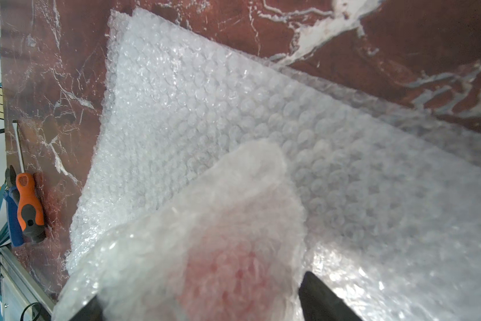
To line up with the orange-handled screwdriver, the gripper must shift left.
The along-axis distance from the fingertips to the orange-handled screwdriver works out to 0.194 m.
